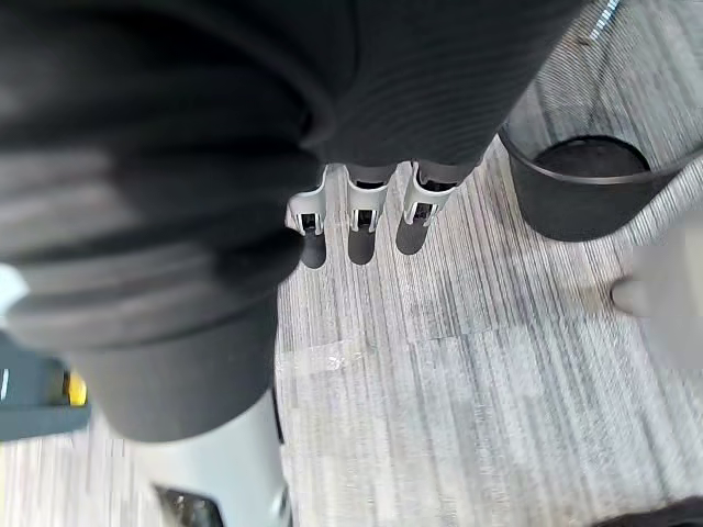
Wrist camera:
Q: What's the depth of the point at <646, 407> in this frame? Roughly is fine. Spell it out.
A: seventeen inches
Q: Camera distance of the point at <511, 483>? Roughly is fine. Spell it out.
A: twenty inches
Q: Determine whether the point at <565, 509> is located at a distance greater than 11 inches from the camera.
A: yes
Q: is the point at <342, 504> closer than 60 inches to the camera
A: yes
